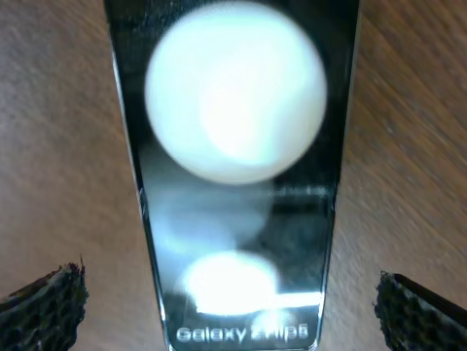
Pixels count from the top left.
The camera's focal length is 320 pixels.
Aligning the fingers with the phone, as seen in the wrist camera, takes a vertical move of 0.015 m up.
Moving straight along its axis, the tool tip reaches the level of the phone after 0.029 m.
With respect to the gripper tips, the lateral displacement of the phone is 0.001 m left.
